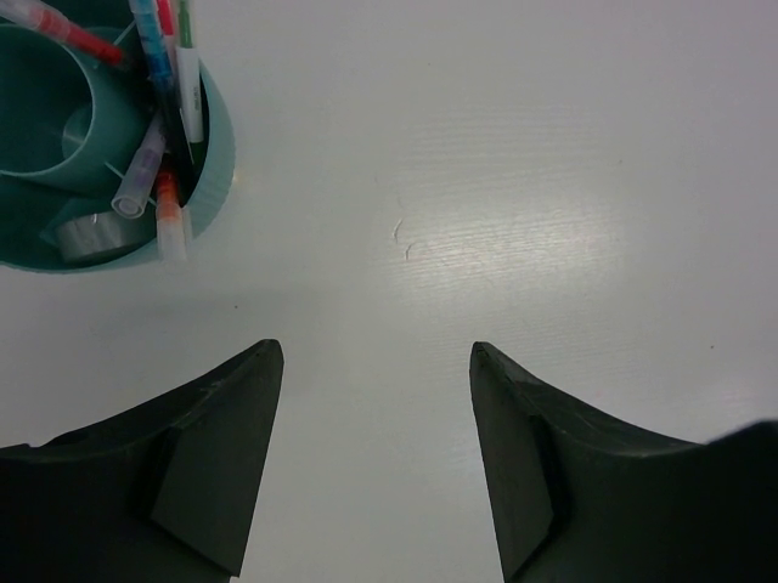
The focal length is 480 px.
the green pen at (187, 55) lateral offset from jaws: Left 0.088 m.
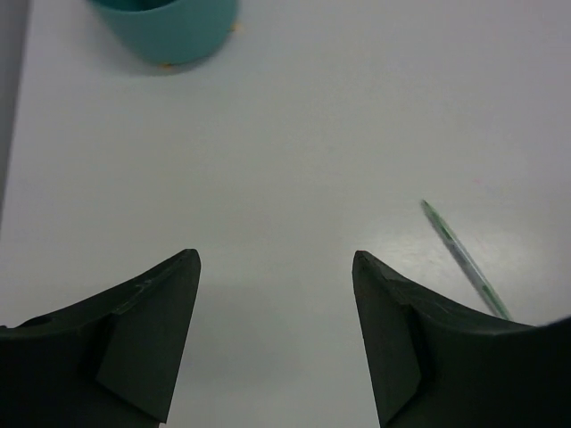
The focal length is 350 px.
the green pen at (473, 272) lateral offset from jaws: Right 0.179 m.
